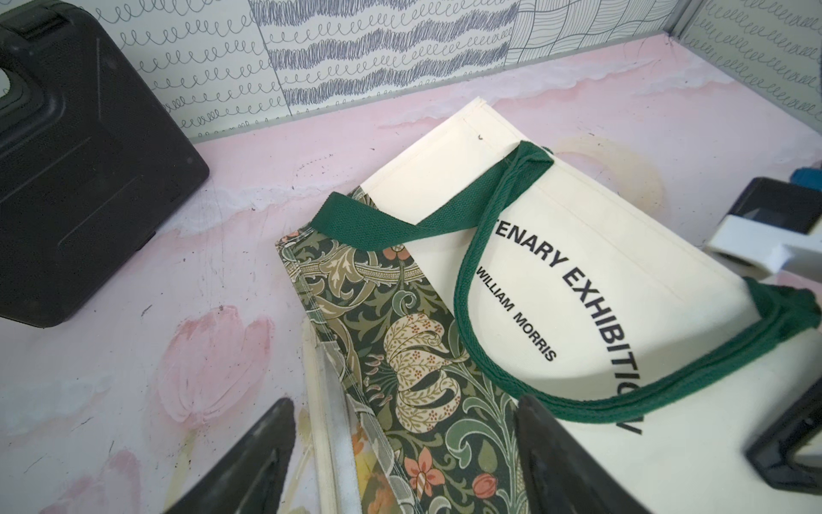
- If a crop mistakenly cut the part of the black case at (101,166) out of the photo, which half was kept, right or left?
= right
- Hit the black case at (101,166) from its left side, as seen in the image: would it move toward the picture's middle?
= yes
